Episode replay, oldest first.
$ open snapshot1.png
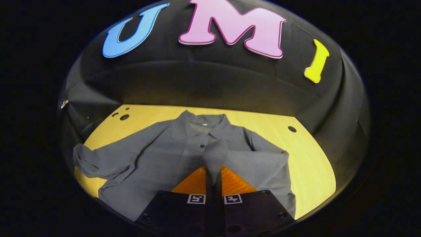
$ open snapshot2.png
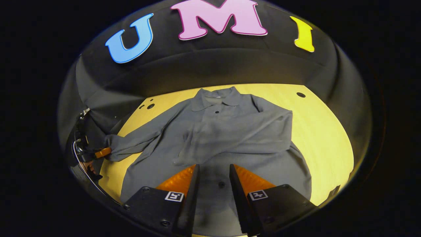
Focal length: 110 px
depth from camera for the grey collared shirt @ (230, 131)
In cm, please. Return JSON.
{"result_cm": 29.8}
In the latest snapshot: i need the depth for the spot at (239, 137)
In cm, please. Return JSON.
{"result_cm": 26.6}
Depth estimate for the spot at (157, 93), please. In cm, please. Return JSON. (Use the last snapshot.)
{"result_cm": 60.8}
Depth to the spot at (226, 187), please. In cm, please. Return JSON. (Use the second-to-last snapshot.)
{"result_cm": 8.3}
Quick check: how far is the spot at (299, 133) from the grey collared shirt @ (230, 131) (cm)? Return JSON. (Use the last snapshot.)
{"result_cm": 24.3}
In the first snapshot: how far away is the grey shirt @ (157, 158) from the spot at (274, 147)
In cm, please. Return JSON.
{"result_cm": 35.4}
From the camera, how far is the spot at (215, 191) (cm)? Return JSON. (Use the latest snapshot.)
{"result_cm": 19.0}
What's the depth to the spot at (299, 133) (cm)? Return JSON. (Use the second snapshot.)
{"result_cm": 25.6}
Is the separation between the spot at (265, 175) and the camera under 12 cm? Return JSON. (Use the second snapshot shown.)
{"result": false}
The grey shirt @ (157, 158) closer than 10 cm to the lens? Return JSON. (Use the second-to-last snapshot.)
{"result": false}
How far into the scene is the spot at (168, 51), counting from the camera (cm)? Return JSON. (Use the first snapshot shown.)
{"result_cm": 26.4}
